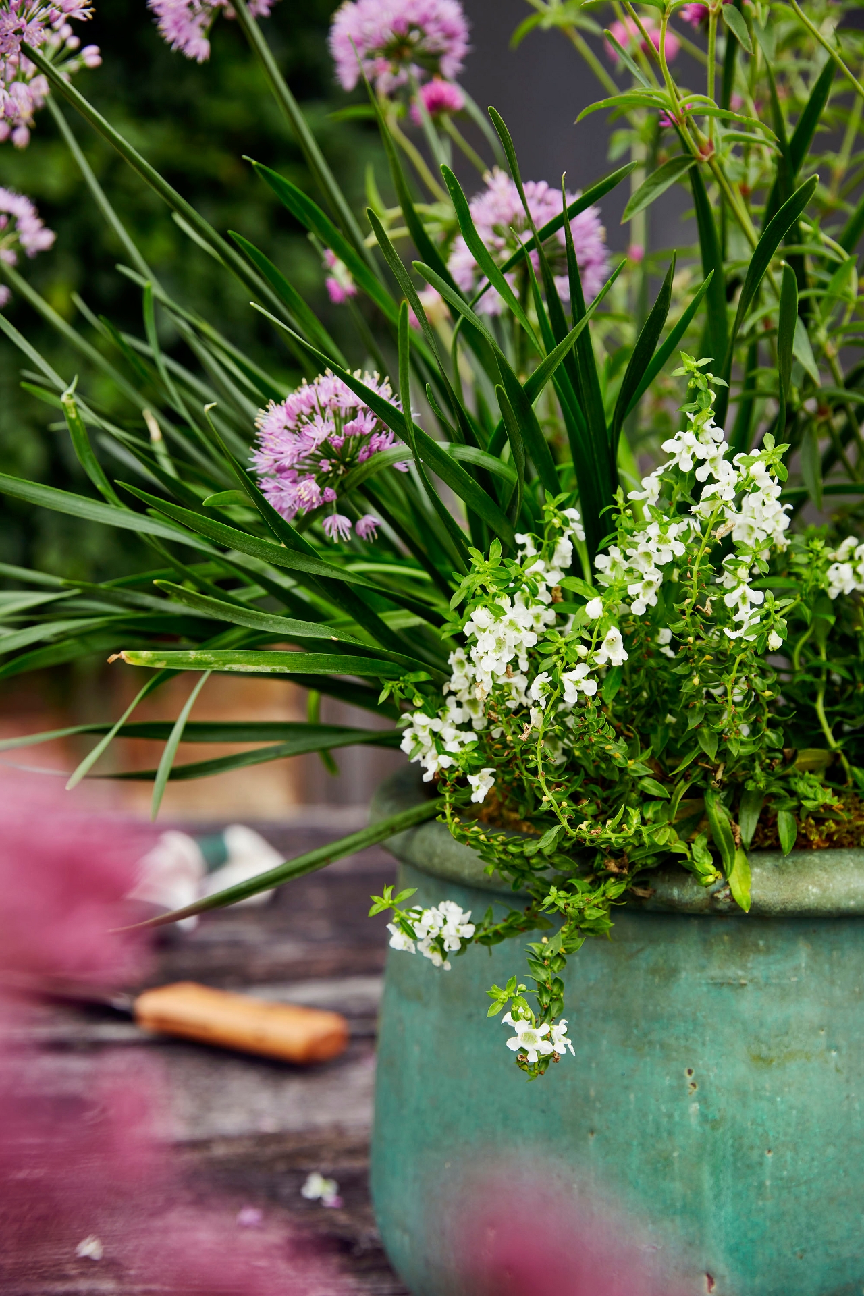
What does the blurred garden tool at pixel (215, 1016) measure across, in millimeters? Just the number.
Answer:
26
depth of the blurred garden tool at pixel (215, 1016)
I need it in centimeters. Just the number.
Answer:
71.5
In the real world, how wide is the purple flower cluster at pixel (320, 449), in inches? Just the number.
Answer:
1.9
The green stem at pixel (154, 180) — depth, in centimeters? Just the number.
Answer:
47.8
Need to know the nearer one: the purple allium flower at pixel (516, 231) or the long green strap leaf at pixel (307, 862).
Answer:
long green strap leaf
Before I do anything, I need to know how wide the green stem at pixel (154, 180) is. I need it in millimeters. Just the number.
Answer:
4
